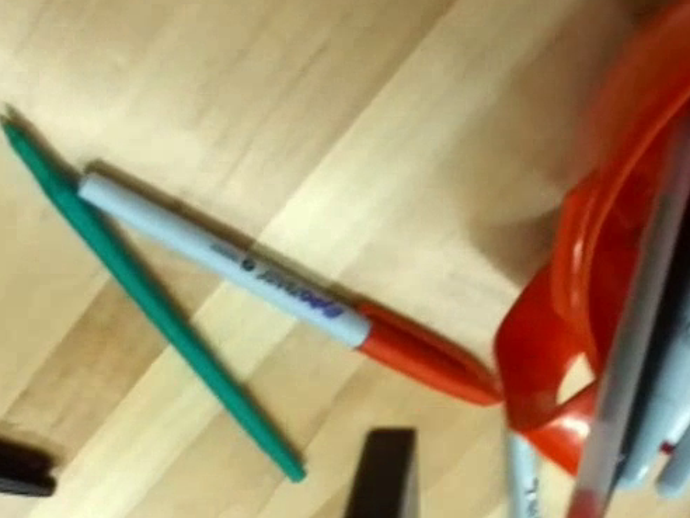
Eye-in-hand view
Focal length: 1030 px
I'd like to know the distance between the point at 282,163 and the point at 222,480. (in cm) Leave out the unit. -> 12.4
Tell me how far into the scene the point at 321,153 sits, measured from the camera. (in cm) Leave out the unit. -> 29.9
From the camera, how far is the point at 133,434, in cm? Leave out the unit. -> 35.2
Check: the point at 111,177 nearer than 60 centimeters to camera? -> Yep.
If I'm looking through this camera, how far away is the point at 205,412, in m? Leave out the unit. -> 0.348
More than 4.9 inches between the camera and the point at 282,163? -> Yep.
